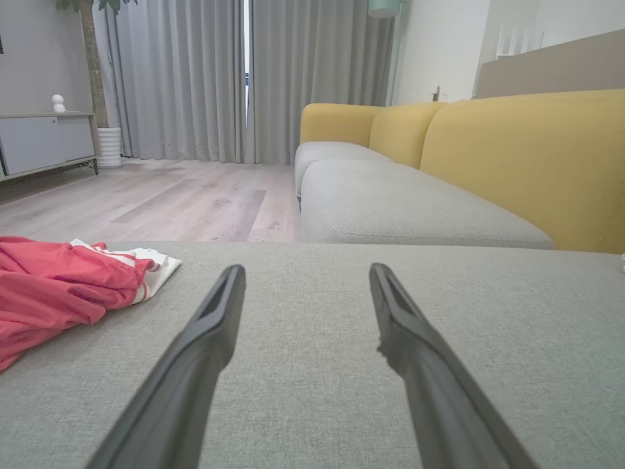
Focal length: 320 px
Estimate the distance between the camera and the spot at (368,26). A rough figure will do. 3.4 m
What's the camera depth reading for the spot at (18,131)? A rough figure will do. 1.8 m
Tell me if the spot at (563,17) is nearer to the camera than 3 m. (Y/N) Y
